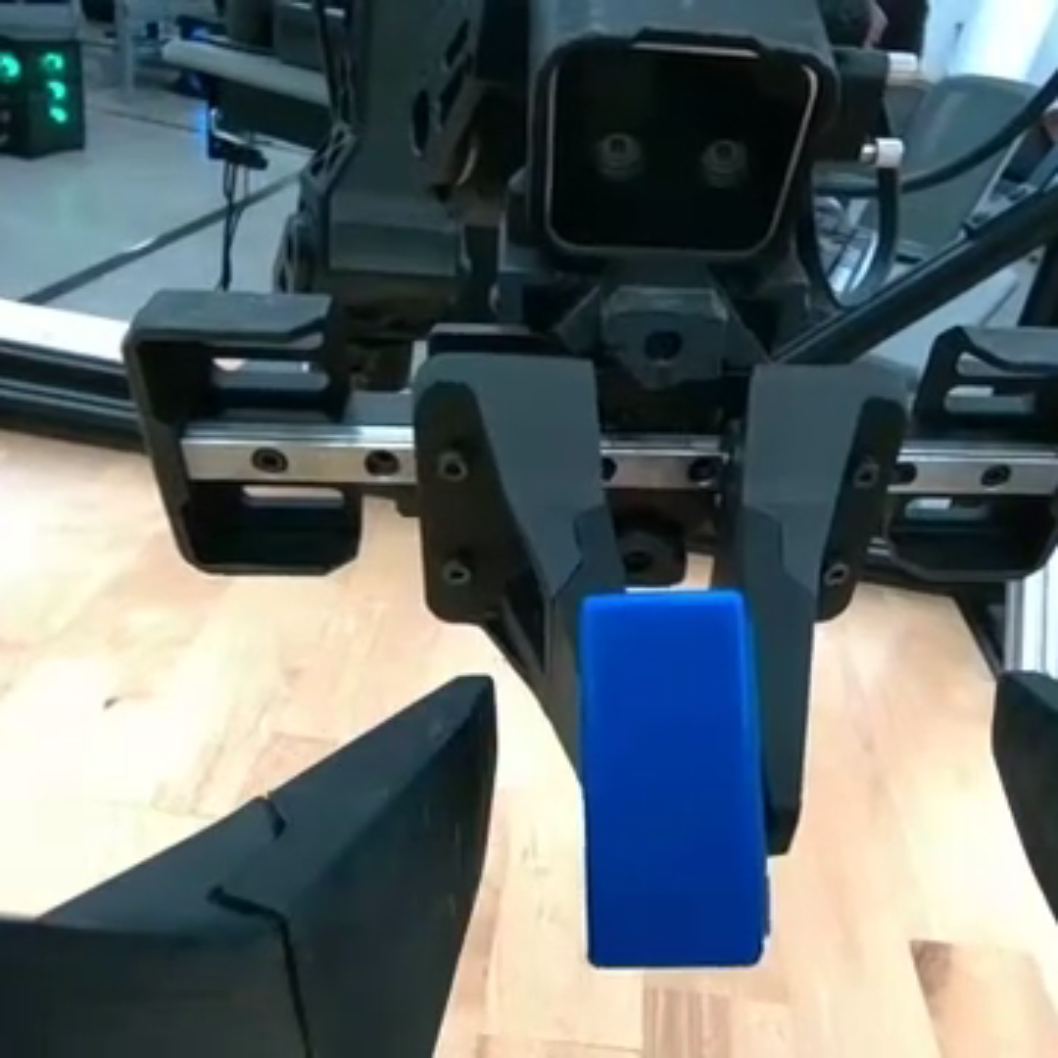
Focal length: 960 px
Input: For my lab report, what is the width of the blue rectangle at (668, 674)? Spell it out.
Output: Two centimetres.
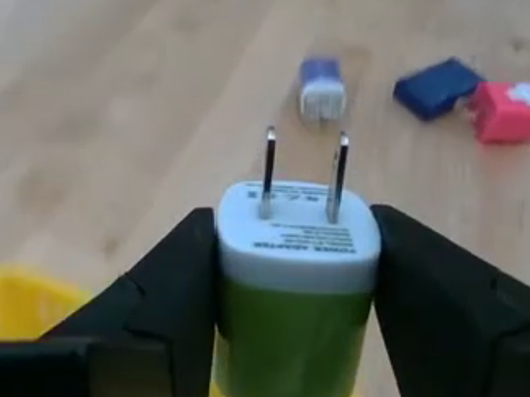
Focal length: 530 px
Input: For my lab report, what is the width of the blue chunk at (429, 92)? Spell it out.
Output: Four centimetres.
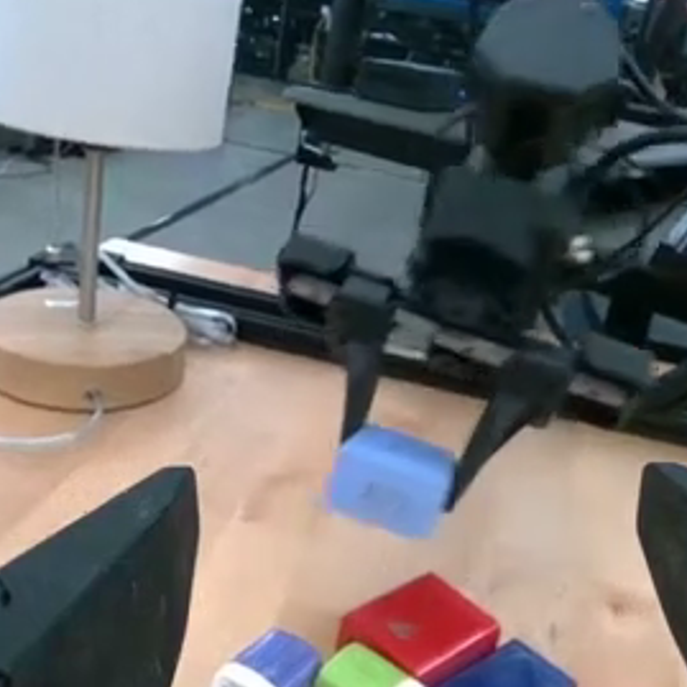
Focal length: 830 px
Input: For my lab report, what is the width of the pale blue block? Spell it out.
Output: Five centimetres.
